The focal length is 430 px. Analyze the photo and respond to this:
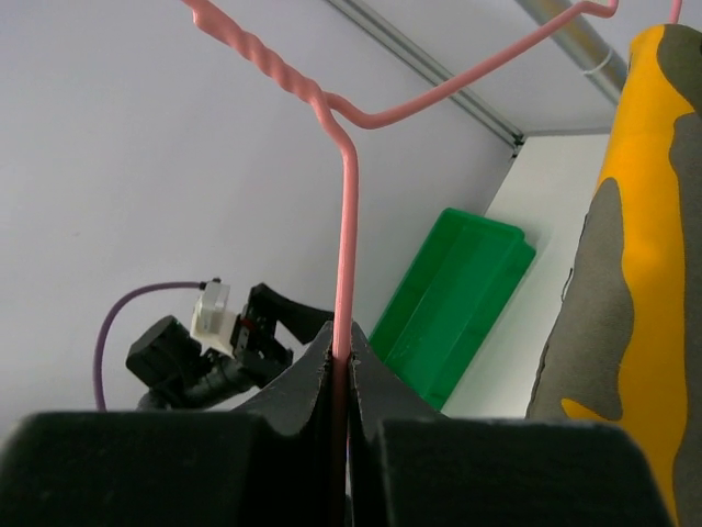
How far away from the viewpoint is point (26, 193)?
68.3 cm

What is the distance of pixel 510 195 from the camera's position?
0.831 m

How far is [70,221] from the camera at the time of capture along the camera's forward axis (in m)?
0.712

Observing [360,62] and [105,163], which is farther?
[360,62]

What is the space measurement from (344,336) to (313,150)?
73.1 centimetres

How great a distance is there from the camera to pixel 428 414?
0.074m

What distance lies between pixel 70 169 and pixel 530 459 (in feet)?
2.724

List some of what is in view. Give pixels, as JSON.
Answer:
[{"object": "hanger", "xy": [348, 220]}]

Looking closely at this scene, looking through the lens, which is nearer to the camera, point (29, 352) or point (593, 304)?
point (593, 304)

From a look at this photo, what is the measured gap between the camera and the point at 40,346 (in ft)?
2.444

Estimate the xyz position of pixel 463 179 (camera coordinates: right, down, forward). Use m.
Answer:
(0.241, -0.188, 0.920)

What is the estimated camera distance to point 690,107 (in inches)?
6.86

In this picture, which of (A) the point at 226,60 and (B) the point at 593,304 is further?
(A) the point at 226,60

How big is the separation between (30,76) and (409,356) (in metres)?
0.802

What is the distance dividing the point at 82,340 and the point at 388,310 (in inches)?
22.94

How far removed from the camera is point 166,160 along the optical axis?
2.407 ft

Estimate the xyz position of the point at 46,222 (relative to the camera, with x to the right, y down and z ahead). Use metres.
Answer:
(-0.503, -0.074, 0.702)

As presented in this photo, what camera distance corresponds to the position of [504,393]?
643mm
